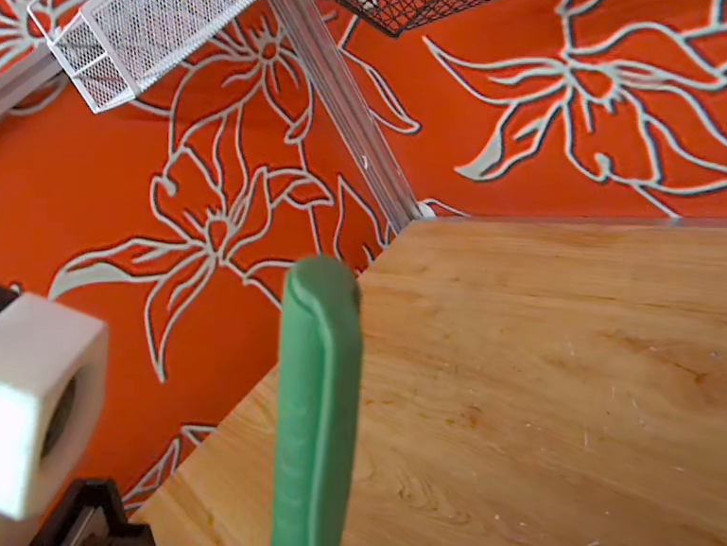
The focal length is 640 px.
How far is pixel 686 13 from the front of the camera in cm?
55.3

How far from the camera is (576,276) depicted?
649 millimetres

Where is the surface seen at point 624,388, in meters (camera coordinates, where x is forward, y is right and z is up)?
(0.522, 0.183, -0.079)

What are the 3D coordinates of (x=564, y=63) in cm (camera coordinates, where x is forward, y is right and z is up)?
(64.4, 17.8, 18.3)

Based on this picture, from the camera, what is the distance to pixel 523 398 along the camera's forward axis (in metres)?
0.56

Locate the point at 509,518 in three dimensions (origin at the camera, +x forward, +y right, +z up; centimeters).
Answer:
(47.6, 9.4, -15.9)

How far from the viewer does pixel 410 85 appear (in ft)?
2.59

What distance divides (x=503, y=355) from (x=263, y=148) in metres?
0.39

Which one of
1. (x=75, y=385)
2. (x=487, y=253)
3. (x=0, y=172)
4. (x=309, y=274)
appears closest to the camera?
(x=309, y=274)

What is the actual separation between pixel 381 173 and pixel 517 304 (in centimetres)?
31.6

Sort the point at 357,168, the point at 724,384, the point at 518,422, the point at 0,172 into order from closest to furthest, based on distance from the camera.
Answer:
the point at 724,384
the point at 518,422
the point at 0,172
the point at 357,168

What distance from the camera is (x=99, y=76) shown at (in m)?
0.60

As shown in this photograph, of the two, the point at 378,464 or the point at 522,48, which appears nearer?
the point at 378,464

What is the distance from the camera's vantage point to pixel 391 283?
79.8 cm

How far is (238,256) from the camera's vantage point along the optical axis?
79.3 cm

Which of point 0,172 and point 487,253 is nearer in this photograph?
point 0,172

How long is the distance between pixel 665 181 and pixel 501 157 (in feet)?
0.55

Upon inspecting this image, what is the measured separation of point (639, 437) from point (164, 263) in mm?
500

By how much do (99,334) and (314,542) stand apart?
0.186ft

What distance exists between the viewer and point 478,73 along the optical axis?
0.71m

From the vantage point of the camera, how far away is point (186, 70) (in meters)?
0.73

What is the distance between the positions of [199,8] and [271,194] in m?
0.27

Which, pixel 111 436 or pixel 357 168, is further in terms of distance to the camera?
pixel 357 168
